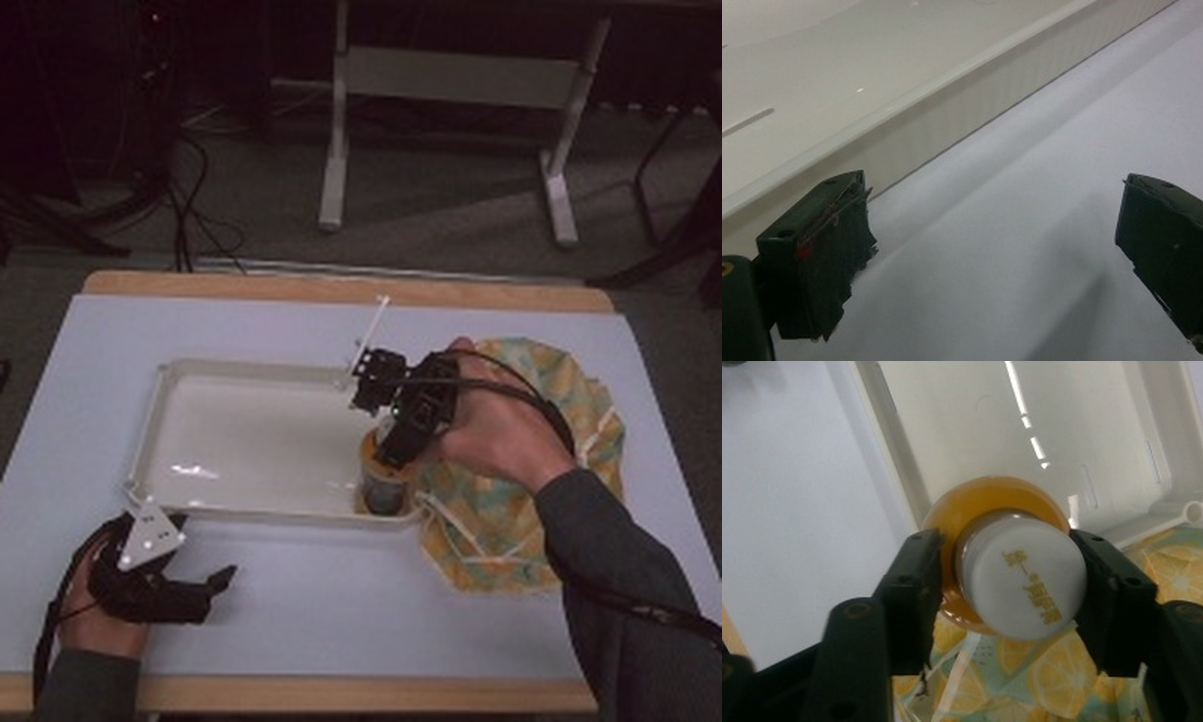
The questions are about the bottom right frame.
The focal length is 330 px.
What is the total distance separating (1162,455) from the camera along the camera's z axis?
0.25 meters

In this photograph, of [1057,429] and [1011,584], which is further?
[1057,429]

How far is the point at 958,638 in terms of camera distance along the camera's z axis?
0.713 feet

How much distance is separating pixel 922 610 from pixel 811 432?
203 mm

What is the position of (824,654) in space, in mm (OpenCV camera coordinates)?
(-24, 20, 57)

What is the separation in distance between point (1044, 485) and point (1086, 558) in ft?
0.55

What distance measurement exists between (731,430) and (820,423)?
0.192ft

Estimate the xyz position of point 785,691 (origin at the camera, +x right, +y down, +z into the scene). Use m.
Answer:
(-0.033, 0.028, 0.062)

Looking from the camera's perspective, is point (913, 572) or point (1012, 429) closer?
point (913, 572)

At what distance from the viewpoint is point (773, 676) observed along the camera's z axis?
2.44 inches

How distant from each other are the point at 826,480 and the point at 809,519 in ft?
0.10

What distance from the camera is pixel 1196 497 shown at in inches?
8.85

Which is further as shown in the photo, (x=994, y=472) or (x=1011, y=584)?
(x=994, y=472)

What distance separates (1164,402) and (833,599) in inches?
11.02

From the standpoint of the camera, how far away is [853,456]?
23.3 centimetres

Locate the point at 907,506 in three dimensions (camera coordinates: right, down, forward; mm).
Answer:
(-35, -22, 208)

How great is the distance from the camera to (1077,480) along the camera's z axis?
24.5 centimetres

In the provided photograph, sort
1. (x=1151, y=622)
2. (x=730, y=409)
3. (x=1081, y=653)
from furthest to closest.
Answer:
(x=730, y=409)
(x=1081, y=653)
(x=1151, y=622)

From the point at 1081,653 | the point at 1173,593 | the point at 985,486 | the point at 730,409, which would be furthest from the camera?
the point at 730,409

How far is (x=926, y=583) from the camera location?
81 mm

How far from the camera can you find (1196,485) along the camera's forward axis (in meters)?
0.23

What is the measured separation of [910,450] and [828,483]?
6.3cm

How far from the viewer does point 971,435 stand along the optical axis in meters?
0.24
